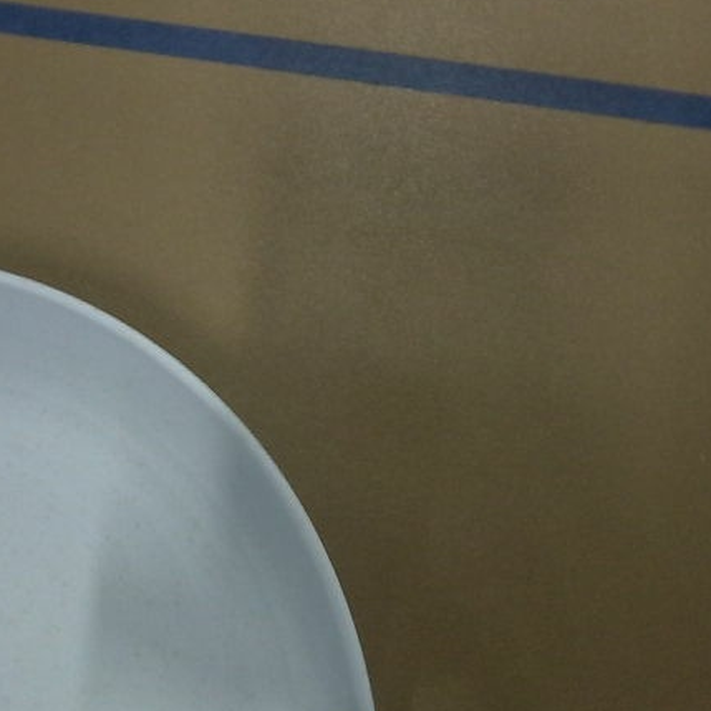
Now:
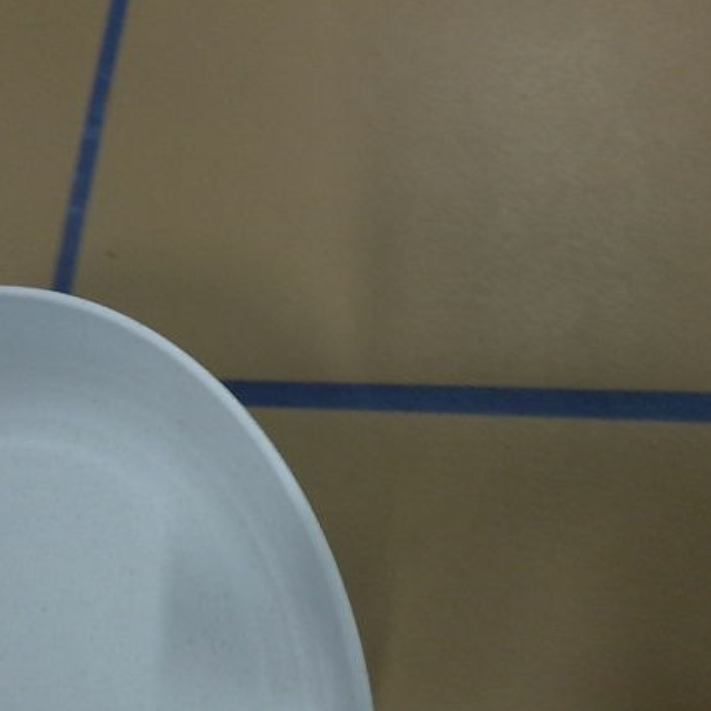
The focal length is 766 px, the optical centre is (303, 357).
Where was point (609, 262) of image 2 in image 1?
out of view
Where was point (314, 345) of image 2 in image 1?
out of view
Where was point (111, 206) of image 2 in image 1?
out of view
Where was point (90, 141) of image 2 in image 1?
out of view
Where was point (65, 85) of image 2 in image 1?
out of view
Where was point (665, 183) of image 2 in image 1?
out of view
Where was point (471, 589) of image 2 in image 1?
out of view
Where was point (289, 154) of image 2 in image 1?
out of view
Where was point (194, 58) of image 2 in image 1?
out of view
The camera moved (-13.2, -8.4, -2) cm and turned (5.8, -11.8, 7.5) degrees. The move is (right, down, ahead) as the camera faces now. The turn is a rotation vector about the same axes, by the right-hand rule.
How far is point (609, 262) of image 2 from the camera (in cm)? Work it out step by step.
Same point in image 1: out of view, so can't triangulate
Depth ~ 27.1 cm
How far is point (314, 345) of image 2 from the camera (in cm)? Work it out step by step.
Same point in image 1: out of view, so can't triangulate
Depth ~ 29.1 cm
